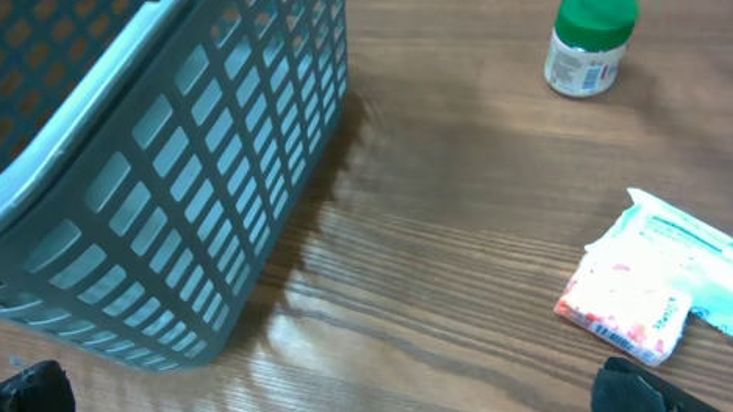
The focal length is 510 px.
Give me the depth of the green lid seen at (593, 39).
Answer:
approx. 46.2 cm
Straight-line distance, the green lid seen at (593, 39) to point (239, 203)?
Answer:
approx. 34.4 cm
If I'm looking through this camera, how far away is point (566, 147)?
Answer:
approx. 49.2 cm
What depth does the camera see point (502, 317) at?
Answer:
approx. 40.6 cm
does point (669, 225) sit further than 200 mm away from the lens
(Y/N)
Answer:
Y
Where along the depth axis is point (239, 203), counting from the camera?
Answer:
approx. 34.3 cm
